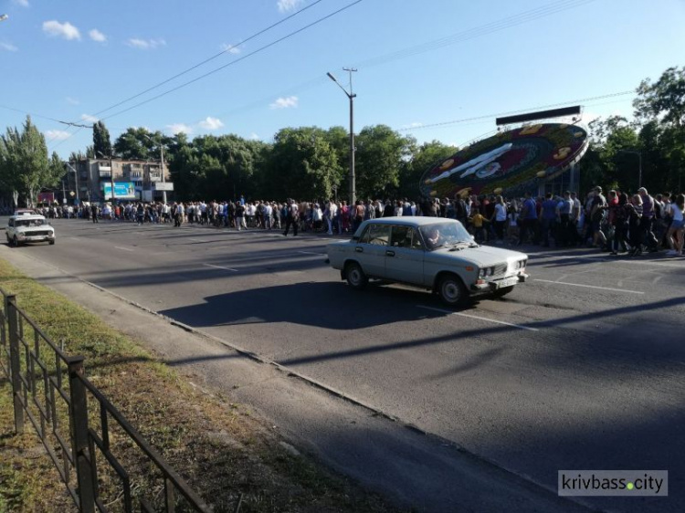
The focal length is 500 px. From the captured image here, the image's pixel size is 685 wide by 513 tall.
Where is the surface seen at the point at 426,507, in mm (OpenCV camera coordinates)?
(583, 1735, 3451)

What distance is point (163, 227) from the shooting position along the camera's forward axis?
3828 centimetres

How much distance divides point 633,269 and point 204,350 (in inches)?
423

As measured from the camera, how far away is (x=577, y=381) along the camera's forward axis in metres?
5.70

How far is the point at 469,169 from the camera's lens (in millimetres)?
45250

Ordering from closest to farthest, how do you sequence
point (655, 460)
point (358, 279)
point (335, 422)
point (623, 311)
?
point (655, 460)
point (335, 422)
point (623, 311)
point (358, 279)

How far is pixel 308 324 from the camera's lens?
8.53 meters

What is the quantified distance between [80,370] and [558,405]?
4.42 meters

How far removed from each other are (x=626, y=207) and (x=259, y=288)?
10983 mm

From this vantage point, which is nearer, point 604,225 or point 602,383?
point 602,383

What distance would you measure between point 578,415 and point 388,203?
1976 cm

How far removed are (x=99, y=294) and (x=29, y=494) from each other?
879 cm

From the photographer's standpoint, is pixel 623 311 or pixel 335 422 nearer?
pixel 335 422

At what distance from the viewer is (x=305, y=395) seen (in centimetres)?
554

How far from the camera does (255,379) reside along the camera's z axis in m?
6.05

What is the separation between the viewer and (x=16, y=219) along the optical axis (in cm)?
2514

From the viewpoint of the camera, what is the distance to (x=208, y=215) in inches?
1597

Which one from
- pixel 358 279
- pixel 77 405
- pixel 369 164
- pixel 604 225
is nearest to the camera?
pixel 77 405

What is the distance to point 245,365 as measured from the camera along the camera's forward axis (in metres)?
6.54

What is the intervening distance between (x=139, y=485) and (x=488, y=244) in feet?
57.4

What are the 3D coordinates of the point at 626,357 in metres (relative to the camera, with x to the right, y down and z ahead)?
(3.62, 1.29, 6.38)

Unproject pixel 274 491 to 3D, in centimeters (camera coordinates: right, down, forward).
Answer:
(-48, 165, 352)

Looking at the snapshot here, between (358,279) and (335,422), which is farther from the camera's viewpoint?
(358,279)
